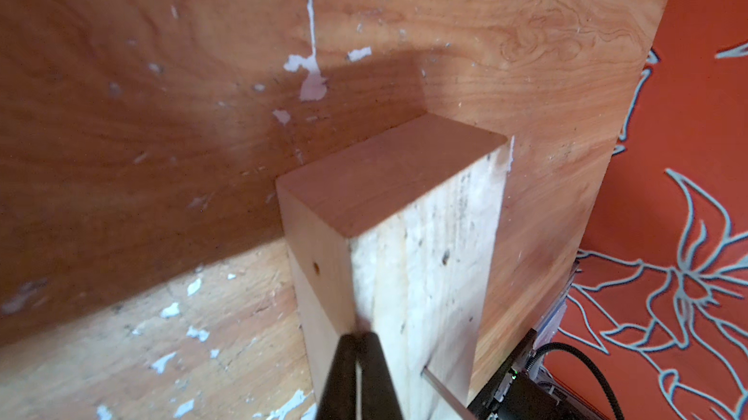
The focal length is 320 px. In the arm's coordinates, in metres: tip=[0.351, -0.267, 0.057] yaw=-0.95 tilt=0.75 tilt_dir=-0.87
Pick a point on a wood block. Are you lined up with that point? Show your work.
Wood block: pixel (390, 212)
Spot straight below the gripper: (316, 307)
Error right in the image ≈ 0.010 m
Error up in the image ≈ 0.040 m
Image right, in the arm's axes = (cos(yaw), sin(yaw)) = (cos(-0.95), sin(-0.95)) = (0.582, -0.813)
Image up, in the arm's axes = (-sin(yaw), cos(yaw)) = (0.813, 0.582)
Move = error right · image right + error up · image up = 0.010 · (0.582, -0.813) + 0.040 · (0.813, 0.582) = (0.038, 0.015) m
New position = tip + move = (0.351, -0.267) + (0.038, 0.015) = (0.389, -0.252) m
Distance to move = √(0.038² + 0.015²) = 0.041 m
Lined up (within 0.02 m)? 0.041 ≥ 0.02, so no
